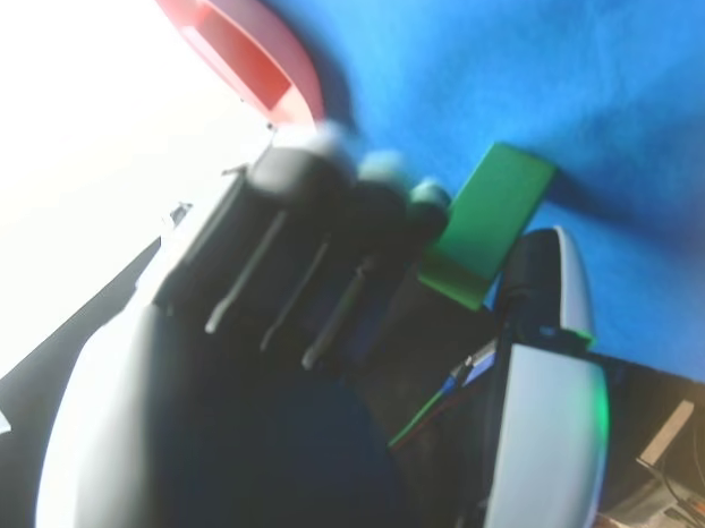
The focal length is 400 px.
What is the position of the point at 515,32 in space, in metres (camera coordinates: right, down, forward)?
(0.048, -0.069, 0.118)

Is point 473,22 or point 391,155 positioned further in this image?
point 391,155

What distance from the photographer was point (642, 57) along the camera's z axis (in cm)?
10.0

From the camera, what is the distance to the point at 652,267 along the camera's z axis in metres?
0.17

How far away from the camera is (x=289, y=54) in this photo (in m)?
0.20

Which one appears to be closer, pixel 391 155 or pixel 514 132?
pixel 514 132

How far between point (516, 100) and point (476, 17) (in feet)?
0.10

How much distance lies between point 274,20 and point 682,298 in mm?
236

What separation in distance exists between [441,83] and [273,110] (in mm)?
176

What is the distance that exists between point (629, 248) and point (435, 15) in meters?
0.12

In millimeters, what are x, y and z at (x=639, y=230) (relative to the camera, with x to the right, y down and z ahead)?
(114, -14, 151)

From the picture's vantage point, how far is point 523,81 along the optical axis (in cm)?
13.1

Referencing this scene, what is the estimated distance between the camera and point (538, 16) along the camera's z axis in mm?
109

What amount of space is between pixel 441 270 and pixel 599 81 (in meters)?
0.07

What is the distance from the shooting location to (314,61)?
0.22 m

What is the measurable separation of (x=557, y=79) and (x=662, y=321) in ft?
0.49

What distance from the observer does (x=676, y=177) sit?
0.12 meters

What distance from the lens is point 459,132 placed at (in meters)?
0.18

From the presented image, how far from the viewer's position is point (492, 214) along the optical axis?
14.4 centimetres

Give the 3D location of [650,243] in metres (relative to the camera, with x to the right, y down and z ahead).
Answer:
(0.120, -0.009, 0.153)
